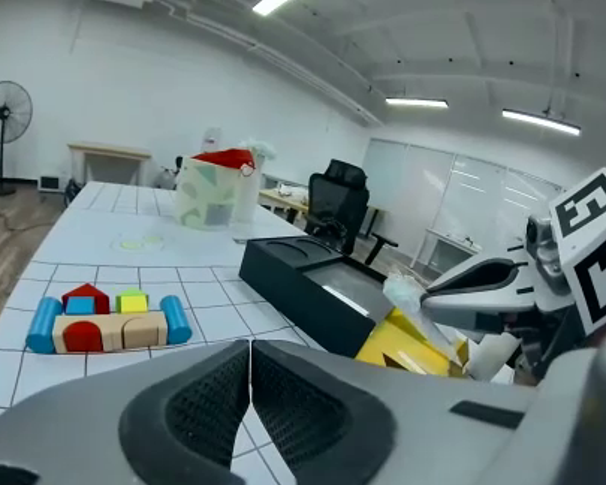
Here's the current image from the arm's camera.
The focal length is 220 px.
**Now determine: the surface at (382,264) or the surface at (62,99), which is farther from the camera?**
the surface at (382,264)

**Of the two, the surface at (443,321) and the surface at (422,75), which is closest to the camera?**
the surface at (443,321)

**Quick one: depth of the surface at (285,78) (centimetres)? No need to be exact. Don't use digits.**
three hundred seventy-one centimetres

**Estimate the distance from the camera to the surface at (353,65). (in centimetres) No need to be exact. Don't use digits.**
four hundred eighteen centimetres

